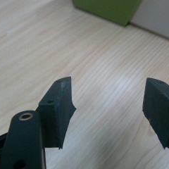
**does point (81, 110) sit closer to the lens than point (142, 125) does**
no

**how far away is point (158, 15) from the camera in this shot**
18.9 cm

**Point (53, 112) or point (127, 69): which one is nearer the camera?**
point (53, 112)

